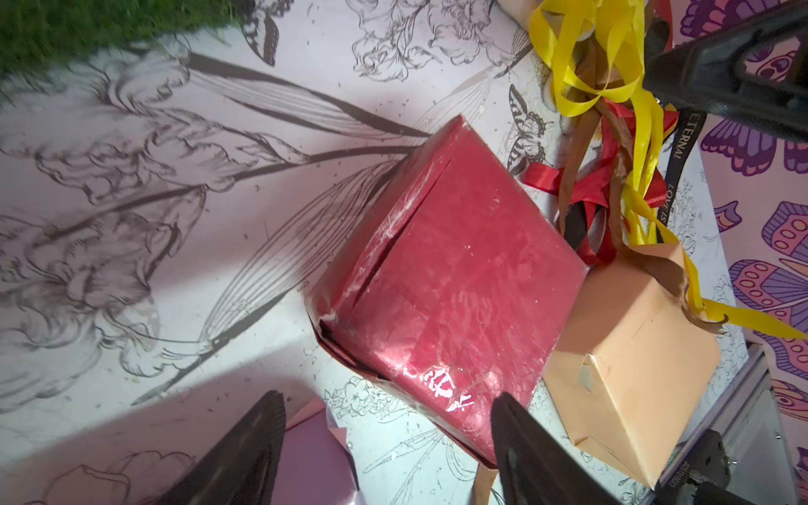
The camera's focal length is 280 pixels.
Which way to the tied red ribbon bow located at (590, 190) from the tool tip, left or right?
Right.
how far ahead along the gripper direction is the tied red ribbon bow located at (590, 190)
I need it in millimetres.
237mm.
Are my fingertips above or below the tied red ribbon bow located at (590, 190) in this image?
Below.
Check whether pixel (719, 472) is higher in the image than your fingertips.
No.
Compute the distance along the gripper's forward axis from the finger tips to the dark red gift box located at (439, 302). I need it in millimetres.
57mm.
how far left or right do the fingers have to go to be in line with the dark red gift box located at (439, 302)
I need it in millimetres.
Right 25mm.
